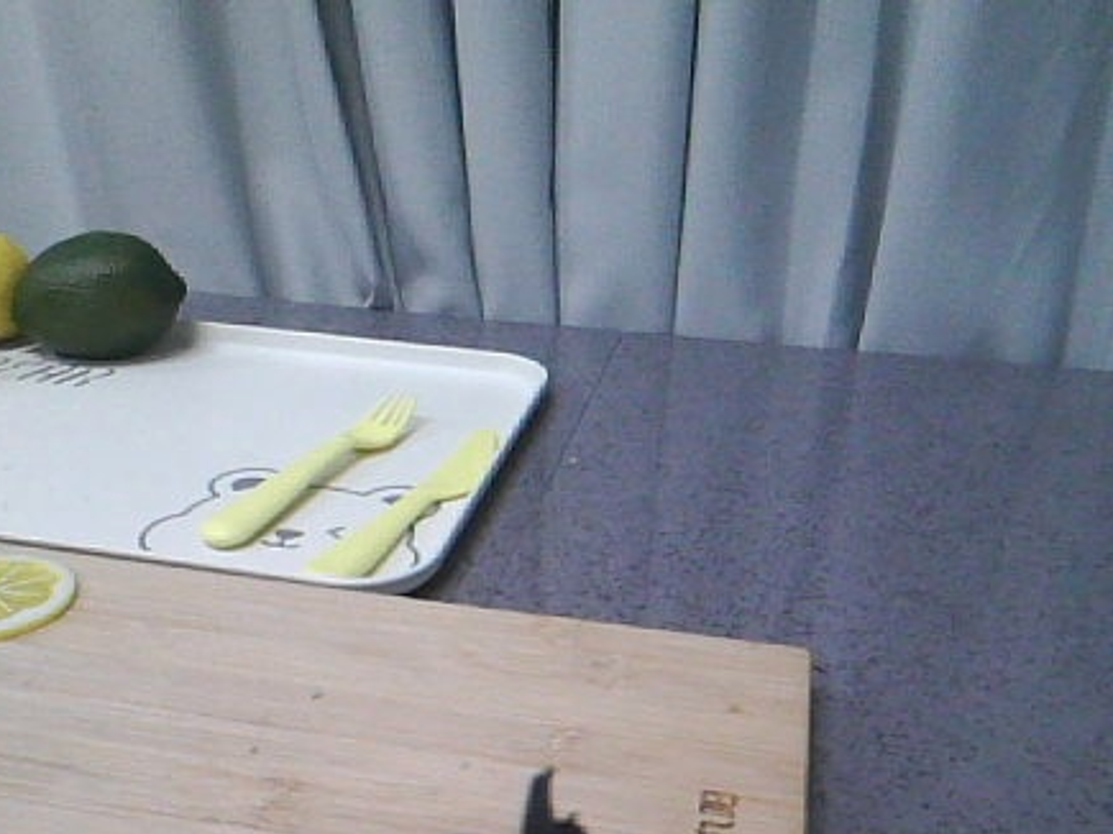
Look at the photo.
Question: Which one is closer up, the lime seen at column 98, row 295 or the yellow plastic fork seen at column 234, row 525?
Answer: the yellow plastic fork

